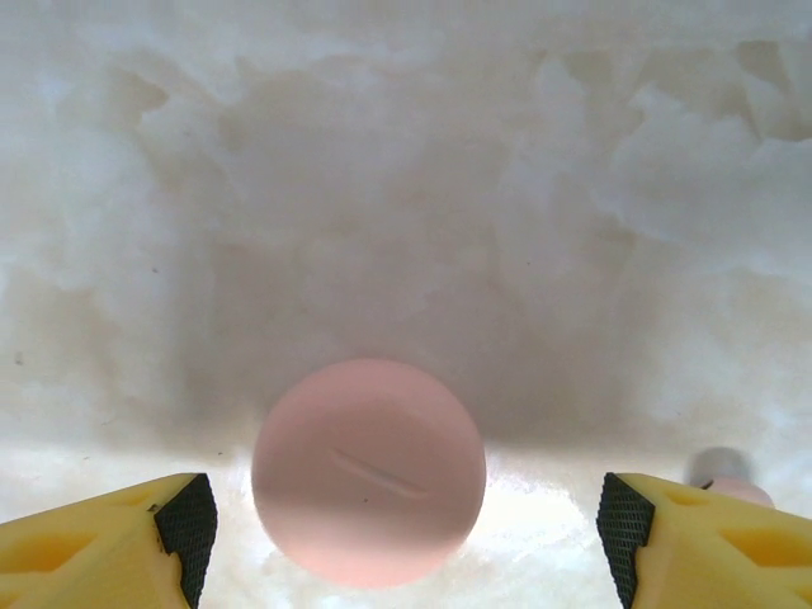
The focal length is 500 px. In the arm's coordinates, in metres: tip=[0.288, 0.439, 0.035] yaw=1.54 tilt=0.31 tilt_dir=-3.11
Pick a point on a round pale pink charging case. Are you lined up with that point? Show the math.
Round pale pink charging case: pixel (364, 495)
Spot straight below the gripper: (409, 483)
Gap right in the picture ≈ -0.009 m
Gap up in the picture ≈ -0.001 m
Picture right, in the arm's axes = (cos(yaw), sin(yaw)) = (cos(1.54), sin(1.54)) = (0.031, 1.000)
Picture up, in the arm's axes = (-sin(yaw), cos(yaw)) = (-1.000, 0.031)
Move = gap right * picture right + gap up * picture up = -0.009 * (0.031, 1.000) + (-0.001) * (-1.000, 0.031) = (0.001, -0.009) m
Goal = tip + move = (0.288, 0.439) + (0.001, -0.009) = (0.289, 0.430) m
Distance to move = sqrt(0.001^2 + (-0.009)^2) = 0.009 m
Lined up (within 0.02 m)? 0.009 < 0.02, so yes
